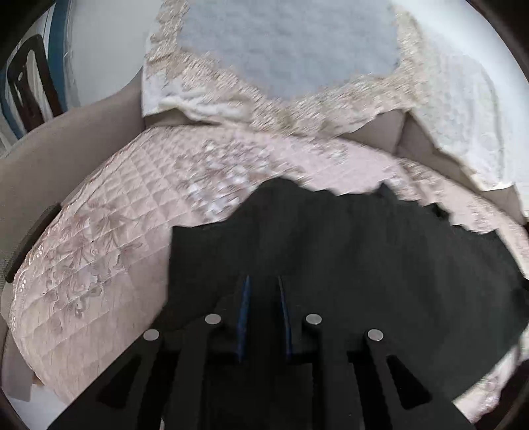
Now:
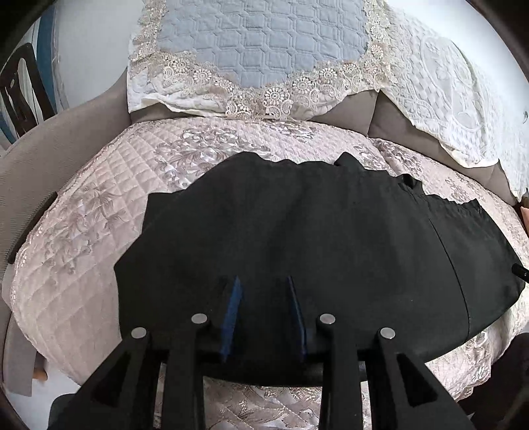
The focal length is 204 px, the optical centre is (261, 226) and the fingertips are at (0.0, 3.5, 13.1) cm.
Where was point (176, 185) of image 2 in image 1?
[203, 213]
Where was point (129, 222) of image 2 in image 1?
[148, 259]
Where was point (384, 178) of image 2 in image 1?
[414, 207]
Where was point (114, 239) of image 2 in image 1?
[130, 280]
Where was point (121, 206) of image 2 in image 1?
[136, 235]
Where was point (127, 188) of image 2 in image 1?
[143, 211]
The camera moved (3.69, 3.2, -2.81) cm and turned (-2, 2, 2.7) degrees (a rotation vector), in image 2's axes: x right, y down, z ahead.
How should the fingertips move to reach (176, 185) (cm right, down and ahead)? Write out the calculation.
Same point in image 1: (203, 213)
Lens distortion: too large to triangulate
Estimated depth ≈ 23.2 cm
Right of the camera ≈ -10.5 cm
Down from the camera ≈ -5.0 cm
From the fingertips = (right, down, depth) - fingertips = (-10.5, -5.0, 23.2) - (0.0, 3.5, 13.1) = (-10.5, -8.5, 10.1) cm
Would the fingertips close on that exact spot? no
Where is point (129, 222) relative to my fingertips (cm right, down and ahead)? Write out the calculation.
Same point in image 1: (148, 259)
Lens distortion: too large to triangulate
Estimated depth ≈ 18.4 cm
Right of the camera ≈ -14.0 cm
Down from the camera ≈ -0.4 cm
From the fingertips = (right, down, depth) - fingertips = (-14.0, -0.4, 18.4) - (0.0, 3.5, 13.1) = (-14.0, -3.9, 5.3) cm
Would the fingertips close on that exact spot? no
